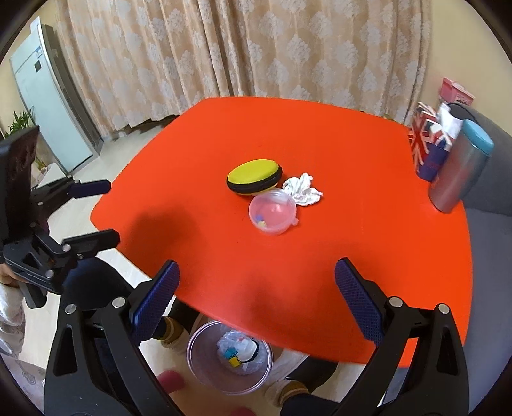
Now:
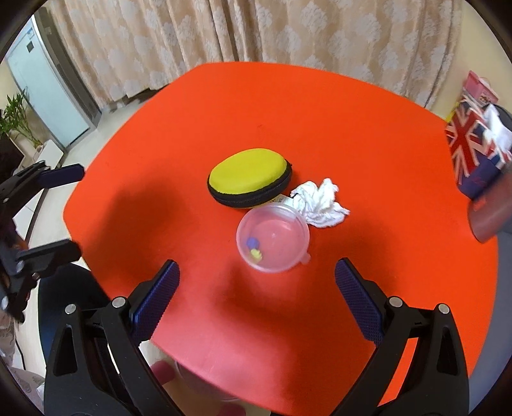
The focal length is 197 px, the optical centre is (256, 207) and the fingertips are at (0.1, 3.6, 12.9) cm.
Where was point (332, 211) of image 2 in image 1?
[310, 193]
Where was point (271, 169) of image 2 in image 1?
[268, 169]
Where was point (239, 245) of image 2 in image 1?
[250, 217]
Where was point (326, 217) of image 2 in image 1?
[307, 198]
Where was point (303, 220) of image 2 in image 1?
[292, 198]
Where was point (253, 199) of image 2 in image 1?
[257, 186]
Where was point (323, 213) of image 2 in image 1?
[304, 195]
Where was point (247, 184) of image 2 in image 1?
[253, 177]
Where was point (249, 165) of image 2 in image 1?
[253, 168]
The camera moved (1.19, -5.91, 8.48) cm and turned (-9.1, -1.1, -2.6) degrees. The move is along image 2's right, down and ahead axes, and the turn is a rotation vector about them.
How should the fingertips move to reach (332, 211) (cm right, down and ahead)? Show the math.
Match in image 1: (310, 193)
Lens distortion: small
Without the rotation = (310, 193) rotated by (9.1, 1.1, 2.6) degrees = (317, 163)
Parallax in y = 163 - 211 = -48 px
Pixels from centre = 163 - 207 = -44 px
Depth = (focal length * move down - pixels from centre * move ahead) / parallax = (197 * (-5.91) - (-44) * 8.48) / (-48) = (-1164.27 - (-373.12)) / (-48) = -791.15 / (-48) = 16.5 cm
Right of the camera ~ 6.7 cm
Down from the camera ~ 0.3 cm
From the fingertips = (right, down, depth) - fingertips = (6.7, 0.3, 16.5) - (0.1, 3.6, 12.9) = (6.6, -3.3, 3.6) cm
If I closed now, would that point be between the fingertips? no
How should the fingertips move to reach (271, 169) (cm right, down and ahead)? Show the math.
Match in image 1: (268, 169)
Lens distortion: small
Without the rotation = (268, 169) rotated by (9.1, 1.1, 2.6) degrees = (275, 136)
Parallax in y = 136 - 169 = -33 px
Pixels from centre = 136 - 207 = -71 px
Depth = (focal length * move down - pixels from centre * move ahead) / parallax = (197 * (-5.91) - (-71) * 8.48) / (-33) = (-1164.27 - (-602.08)) / (-33) = -562.19 / (-33) = 17.0 cm
Right of the camera = (x - centre x) * depth / focal length = (271 - 256) * 17.0 / 197 = 1.3 cm
Down from the camera = (y - centre y) * depth / focal length = (169 - 207) * 17.0 / 197 = -3.3 cm
From the fingertips = (right, down, depth) - fingertips = (1.3, -3.3, 17.0) - (0.1, 3.6, 12.9) = (1.2, -6.9, 4.1) cm
If I closed now, would that point be between the fingertips? no
